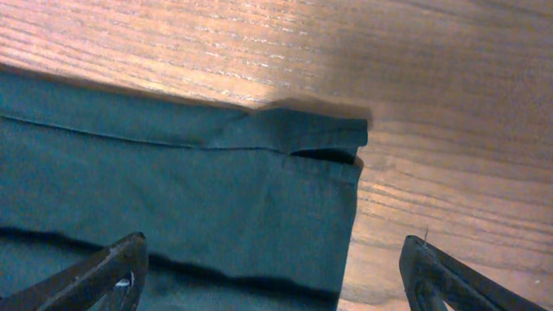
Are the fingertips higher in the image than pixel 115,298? Yes
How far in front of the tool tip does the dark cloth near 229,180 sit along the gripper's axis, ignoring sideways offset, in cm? ~8 cm
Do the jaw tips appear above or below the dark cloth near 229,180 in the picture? Below
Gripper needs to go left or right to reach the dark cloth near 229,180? Left
